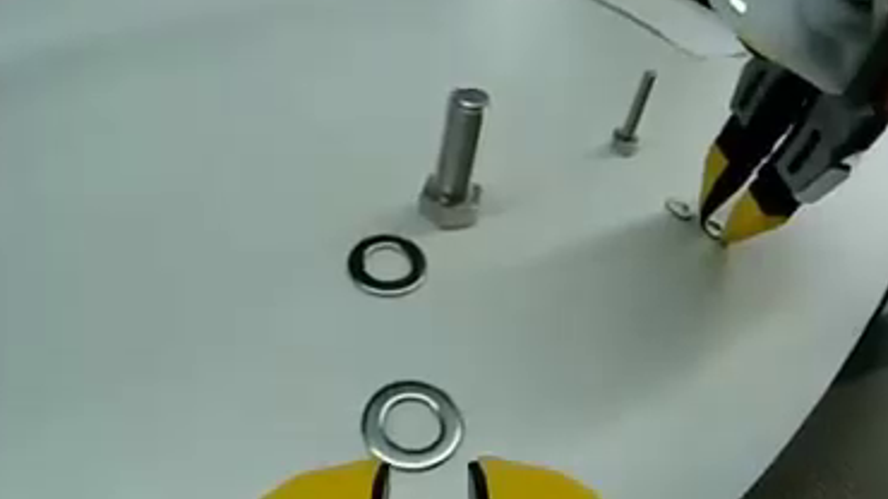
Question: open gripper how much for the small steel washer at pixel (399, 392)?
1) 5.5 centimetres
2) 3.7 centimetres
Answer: 2

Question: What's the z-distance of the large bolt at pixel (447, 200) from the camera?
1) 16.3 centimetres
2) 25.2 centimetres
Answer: 2

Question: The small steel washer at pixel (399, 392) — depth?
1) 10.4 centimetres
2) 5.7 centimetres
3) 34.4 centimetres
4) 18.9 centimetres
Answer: 4

